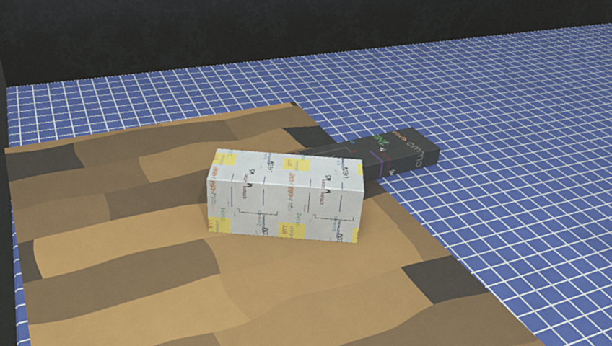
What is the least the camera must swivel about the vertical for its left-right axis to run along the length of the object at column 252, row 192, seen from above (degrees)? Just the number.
2

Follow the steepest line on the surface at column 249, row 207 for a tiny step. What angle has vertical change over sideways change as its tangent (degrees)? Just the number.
90

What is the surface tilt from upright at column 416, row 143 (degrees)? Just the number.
90

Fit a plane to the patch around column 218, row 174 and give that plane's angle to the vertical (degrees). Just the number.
90

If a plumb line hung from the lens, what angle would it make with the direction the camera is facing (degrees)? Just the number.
57

